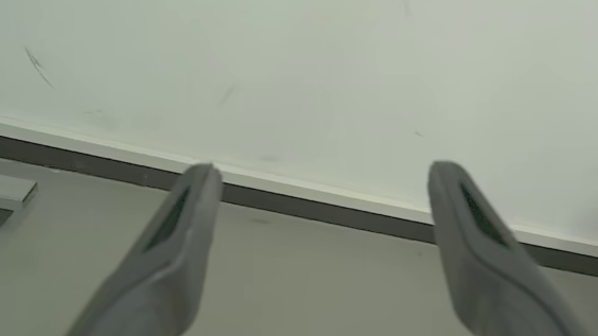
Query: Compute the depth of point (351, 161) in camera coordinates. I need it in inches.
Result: 31.3
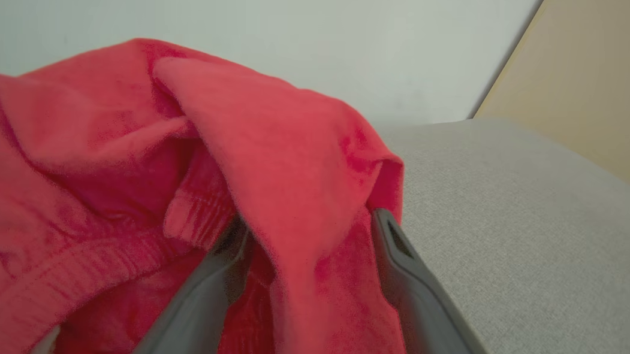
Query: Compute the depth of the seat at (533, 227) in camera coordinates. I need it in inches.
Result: 10.7
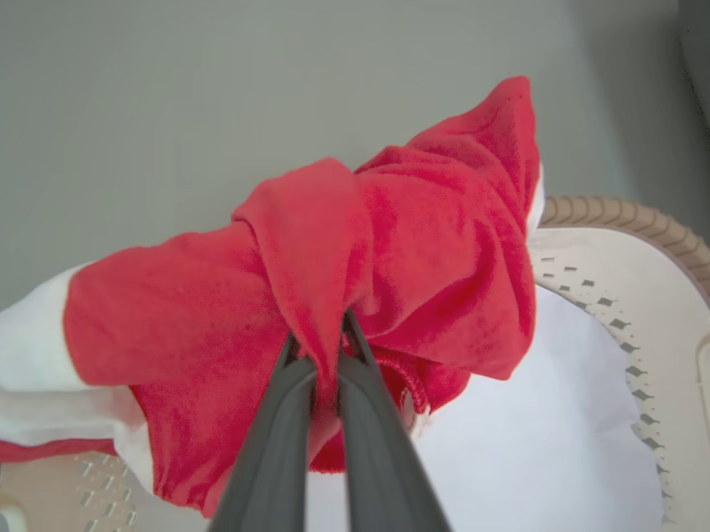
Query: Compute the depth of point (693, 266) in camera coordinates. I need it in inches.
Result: 6.3
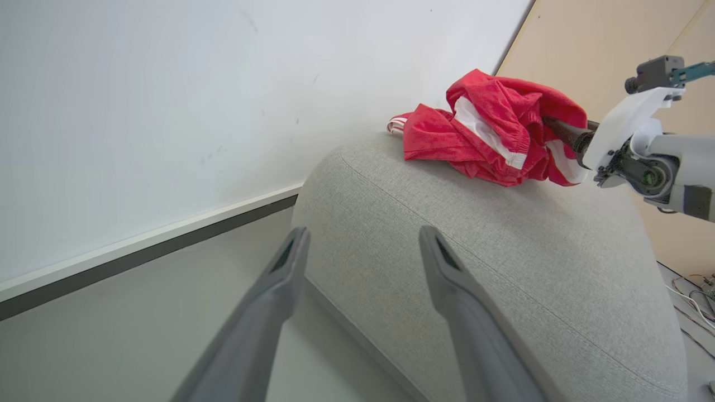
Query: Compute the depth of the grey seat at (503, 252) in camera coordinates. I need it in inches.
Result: 12.7
